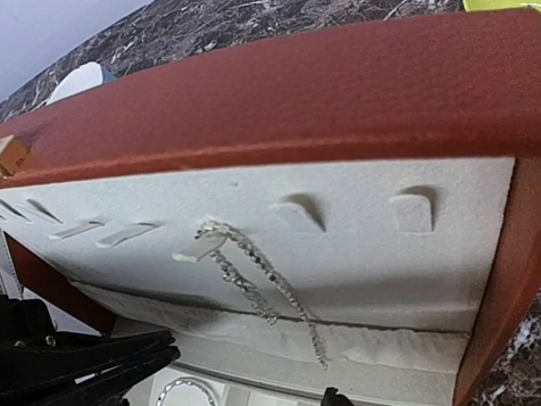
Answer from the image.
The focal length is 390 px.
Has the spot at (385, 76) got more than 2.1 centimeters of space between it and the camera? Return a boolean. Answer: true
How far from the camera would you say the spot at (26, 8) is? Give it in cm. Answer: 50.9 centimeters
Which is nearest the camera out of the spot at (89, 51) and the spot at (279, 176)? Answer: the spot at (279, 176)
